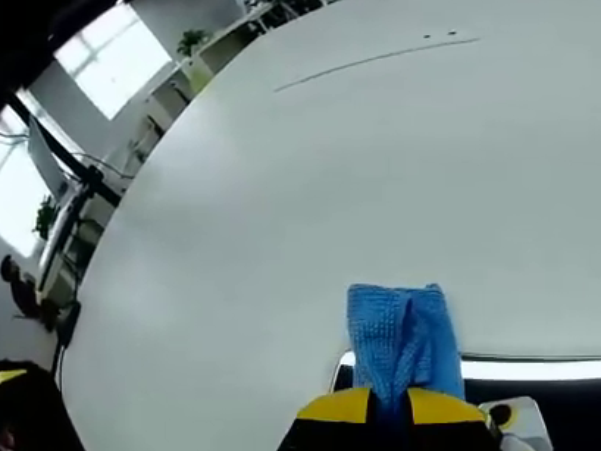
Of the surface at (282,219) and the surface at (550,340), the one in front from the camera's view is the surface at (550,340).
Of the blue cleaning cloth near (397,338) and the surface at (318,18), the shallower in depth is the blue cleaning cloth near (397,338).
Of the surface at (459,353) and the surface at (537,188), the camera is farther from the surface at (537,188).
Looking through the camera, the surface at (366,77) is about 316 mm away.
